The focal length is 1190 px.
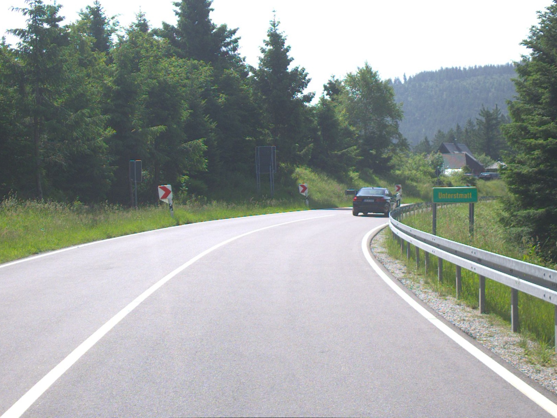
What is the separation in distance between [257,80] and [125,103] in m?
21.6

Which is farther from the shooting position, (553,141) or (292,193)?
(292,193)

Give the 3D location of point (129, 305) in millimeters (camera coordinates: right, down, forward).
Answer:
(-1857, 1196, 14854)

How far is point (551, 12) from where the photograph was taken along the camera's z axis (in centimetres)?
4041

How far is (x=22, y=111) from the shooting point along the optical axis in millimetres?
45251

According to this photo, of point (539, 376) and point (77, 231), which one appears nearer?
point (539, 376)

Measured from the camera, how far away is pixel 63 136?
176 ft

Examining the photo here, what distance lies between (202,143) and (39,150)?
61.3ft

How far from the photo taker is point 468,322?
1396 cm

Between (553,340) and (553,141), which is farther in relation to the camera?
(553,141)

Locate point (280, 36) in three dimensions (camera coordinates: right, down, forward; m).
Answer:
(0.11, -11.37, 79.15)

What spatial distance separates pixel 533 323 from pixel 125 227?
24.7m

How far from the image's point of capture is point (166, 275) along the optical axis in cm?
1934

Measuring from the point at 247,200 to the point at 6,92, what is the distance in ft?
77.7

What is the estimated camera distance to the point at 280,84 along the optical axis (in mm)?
79184

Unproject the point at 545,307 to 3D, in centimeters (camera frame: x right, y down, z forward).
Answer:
(290, 106, 1301)

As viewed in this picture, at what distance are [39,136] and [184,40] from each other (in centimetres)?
2963

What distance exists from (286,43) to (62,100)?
3478cm

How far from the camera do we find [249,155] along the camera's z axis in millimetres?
77266

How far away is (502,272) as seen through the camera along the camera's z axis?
13.7m

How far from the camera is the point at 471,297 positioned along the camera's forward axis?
53.8 feet

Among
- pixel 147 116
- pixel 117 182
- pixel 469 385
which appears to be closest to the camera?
pixel 469 385

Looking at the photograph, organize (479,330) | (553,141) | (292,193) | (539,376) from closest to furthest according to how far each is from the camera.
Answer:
(539,376) → (479,330) → (553,141) → (292,193)
